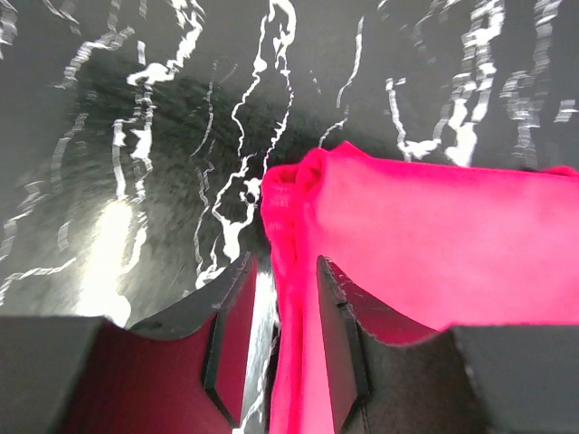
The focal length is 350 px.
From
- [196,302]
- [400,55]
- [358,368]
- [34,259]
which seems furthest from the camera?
[400,55]

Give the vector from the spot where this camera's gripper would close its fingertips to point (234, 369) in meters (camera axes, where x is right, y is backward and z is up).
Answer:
(-0.015, 0.044, -0.025)

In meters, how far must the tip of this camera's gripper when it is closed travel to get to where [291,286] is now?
0.055

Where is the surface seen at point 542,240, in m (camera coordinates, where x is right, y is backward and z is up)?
(0.155, -0.214, -0.012)

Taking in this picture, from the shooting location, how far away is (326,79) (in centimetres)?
20.8

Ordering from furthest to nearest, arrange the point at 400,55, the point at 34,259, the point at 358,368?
the point at 400,55
the point at 34,259
the point at 358,368

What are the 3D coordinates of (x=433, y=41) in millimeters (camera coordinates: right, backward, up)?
(89, -218, 112)

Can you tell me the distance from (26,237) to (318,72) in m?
0.187

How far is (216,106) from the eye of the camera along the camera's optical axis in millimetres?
198

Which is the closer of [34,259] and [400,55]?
[34,259]

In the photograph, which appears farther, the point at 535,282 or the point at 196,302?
the point at 535,282

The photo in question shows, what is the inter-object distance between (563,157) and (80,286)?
0.326 m

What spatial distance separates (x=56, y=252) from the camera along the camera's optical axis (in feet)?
0.631

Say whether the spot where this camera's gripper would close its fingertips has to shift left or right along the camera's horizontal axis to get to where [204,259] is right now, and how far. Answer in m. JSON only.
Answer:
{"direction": "left", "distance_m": 0.049}

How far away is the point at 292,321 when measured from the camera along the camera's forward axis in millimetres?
202

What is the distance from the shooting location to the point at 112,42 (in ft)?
0.604

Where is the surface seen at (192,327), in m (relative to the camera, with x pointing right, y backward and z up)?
(-0.021, -0.074, -0.023)

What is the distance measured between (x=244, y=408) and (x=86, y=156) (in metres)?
0.179

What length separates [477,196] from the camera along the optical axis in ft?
0.656

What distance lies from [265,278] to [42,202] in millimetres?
130

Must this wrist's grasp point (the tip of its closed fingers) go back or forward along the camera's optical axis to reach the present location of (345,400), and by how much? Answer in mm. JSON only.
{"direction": "back", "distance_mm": 65}

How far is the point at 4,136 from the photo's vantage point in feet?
0.591

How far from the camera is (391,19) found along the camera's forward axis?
0.691 feet

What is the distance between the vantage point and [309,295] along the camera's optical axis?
0.191m

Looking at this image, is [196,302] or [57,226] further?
[57,226]

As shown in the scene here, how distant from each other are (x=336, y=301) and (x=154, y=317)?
4.8 centimetres

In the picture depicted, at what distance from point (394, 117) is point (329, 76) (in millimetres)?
48
